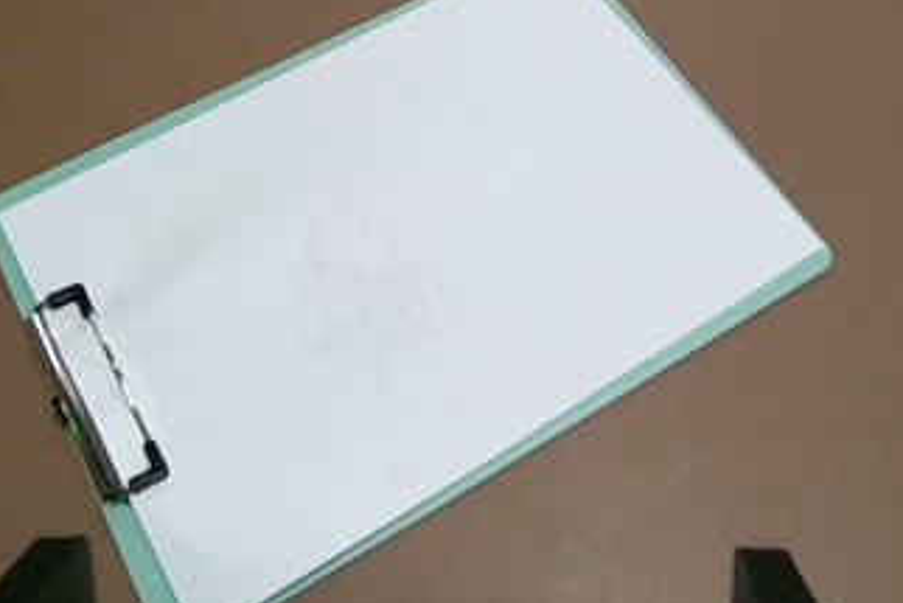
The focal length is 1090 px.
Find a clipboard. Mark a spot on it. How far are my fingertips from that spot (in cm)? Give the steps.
Where the fingertips would meet: at (423, 571), depth ≈ 16.4 cm
Clipboard: at (335, 290), depth ≈ 45.8 cm
Ahead = object depth − fingertip depth = 45.8 − 16.4 = 29.4 cm
Right of the fingertips ≈ -5.7 cm
Down from the fingertips ≈ -1.2 cm
Total distance = √(ahead² + right² + down²) = √(29.4² + (-5.7)² + (-1.2)²) = 30.0 cm
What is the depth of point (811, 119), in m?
0.506
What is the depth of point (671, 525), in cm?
41.1
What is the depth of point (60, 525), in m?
0.411
